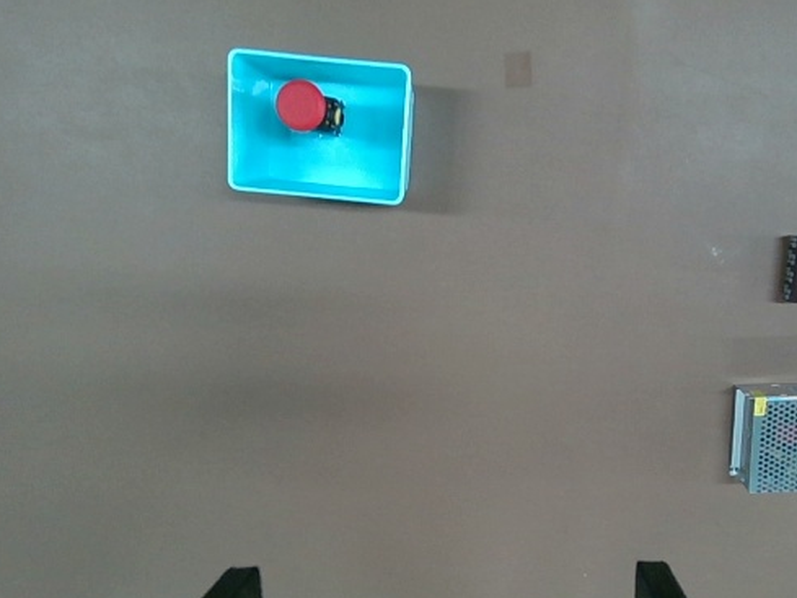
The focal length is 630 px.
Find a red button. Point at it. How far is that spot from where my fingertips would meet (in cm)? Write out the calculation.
Where the fingertips would meet: at (452, 578), depth ≈ 16.4 cm
Red button: at (300, 100), depth ≈ 49.8 cm
Forward = object depth - fingertip depth = 49.8 - 16.4 = 33.4 cm
Right of the fingertips ≈ -14.2 cm
Down from the fingertips ≈ -25.2 cm
Distance = √(forward² + right² + down²) = √(33.4² + (-14.2)² + (-25.2)²) = 44.2 cm
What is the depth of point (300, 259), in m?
0.599
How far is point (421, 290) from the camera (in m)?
0.605
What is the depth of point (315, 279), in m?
0.604
